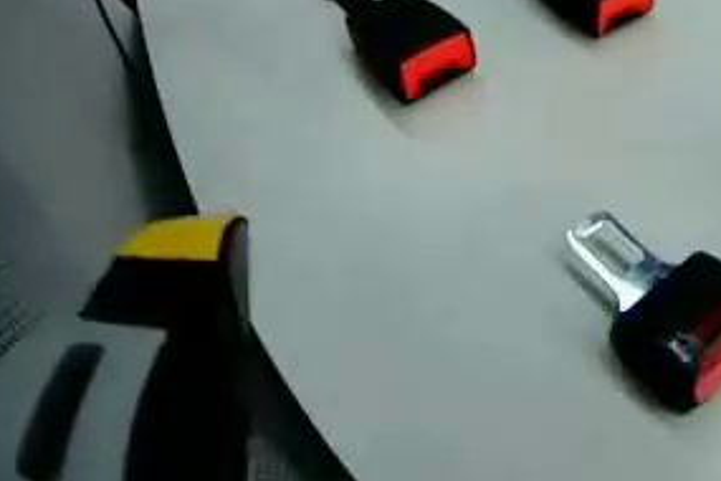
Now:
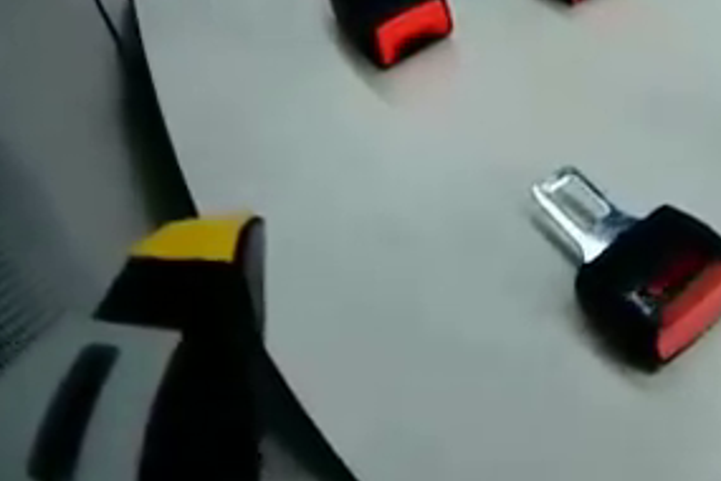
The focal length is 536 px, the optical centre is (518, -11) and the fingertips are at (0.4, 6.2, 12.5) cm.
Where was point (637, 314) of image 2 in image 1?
[675, 362]
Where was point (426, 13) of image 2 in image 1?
[450, 48]
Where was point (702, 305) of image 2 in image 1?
out of view
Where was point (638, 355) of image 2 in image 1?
[670, 398]
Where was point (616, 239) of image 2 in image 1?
[652, 286]
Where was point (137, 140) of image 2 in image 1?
[148, 164]
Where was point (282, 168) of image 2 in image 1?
[302, 200]
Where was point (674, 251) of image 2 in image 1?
[710, 299]
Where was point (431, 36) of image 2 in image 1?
[455, 71]
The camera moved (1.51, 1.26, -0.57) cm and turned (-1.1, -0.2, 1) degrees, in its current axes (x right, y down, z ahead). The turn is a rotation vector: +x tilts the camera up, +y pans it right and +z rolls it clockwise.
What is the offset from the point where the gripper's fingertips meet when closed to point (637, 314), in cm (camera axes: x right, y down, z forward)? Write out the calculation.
Match in image 1: (675, 362)
Lens distortion: too large to triangulate
Estimated depth ≈ 14.5 cm
Right of the camera ≈ 3.8 cm
Down from the camera ≈ 10.4 cm
Offset = (right, down, depth) - fingertips = (3.8, 10.4, 14.5) - (0.4, 6.2, 12.5) = (3.4, 4.2, 2.0) cm
Between the fingers? no
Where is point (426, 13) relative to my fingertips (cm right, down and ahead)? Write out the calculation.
Match in image 1: (450, 48)
Lens distortion: small
Without the rotation = (450, 48) rotated by (1.1, 0.2, -1) degrees = (453, 39)
Shift in x = 453 - 426 = 27 px
Pixels from centre = 453 - 518 = -65 px
Depth = (focal length × move right - pixels from centre × move ahead) / shift = (536 × 1.51 - (-65) × (-0.57)) / 27 = (809.36 - 37.05) / 27 = 772.31 / 27 = 28.6 cm
Right of the camera = (x - centre x) × depth / focal length = (426 - 518) × 28.6 / 536 = -4.9 cm
Down from the camera = (y - centre y) × depth / focal length = (13 - (-11)) × 28.6 / 536 = 1.3 cm
Offset = (right, down, depth) - fingertips = (-4.9, 1.3, 28.6) - (0.4, 6.2, 12.5) = (-5.3, -4.9, 16.1) cm
Between the fingers? no
